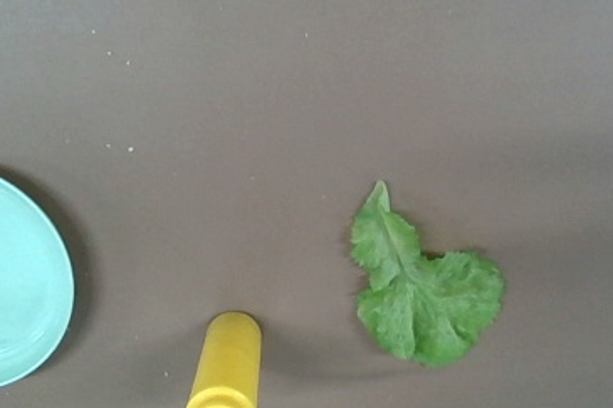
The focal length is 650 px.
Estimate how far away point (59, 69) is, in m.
0.510
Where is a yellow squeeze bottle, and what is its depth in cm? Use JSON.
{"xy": [222, 403], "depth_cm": 42.8}
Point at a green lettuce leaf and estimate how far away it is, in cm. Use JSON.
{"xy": [429, 308], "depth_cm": 55.6}
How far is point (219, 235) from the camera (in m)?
0.546
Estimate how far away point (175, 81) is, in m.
0.515
